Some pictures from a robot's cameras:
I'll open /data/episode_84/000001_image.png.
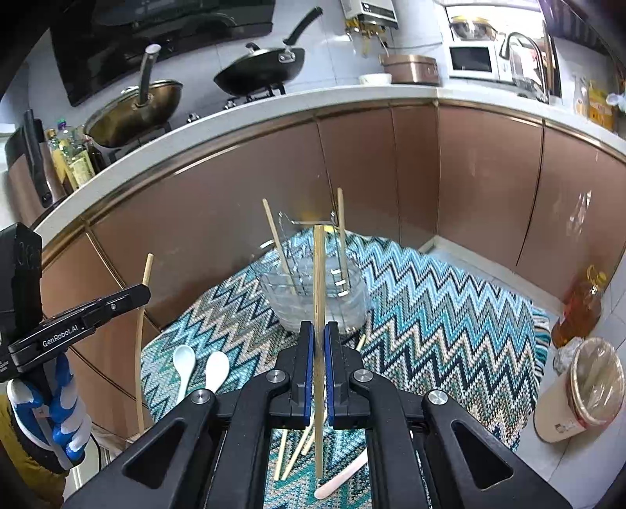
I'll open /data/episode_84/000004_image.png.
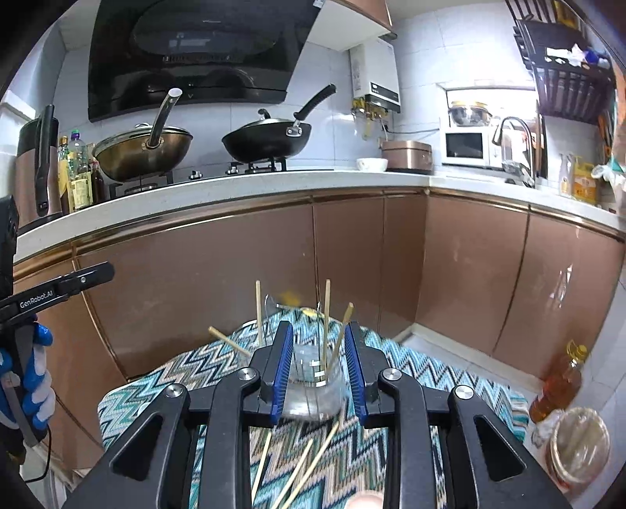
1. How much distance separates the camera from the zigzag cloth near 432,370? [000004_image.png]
379 millimetres
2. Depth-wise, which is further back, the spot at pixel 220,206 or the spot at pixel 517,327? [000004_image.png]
The spot at pixel 517,327
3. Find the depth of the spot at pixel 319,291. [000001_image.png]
120 millimetres
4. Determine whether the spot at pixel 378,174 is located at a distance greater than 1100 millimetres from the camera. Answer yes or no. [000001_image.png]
No
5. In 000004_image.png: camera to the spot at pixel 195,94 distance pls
689 millimetres
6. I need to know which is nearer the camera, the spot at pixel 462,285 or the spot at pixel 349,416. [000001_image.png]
The spot at pixel 349,416
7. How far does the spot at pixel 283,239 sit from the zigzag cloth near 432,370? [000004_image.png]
427 millimetres
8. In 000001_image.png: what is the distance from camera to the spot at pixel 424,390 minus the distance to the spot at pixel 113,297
115 millimetres
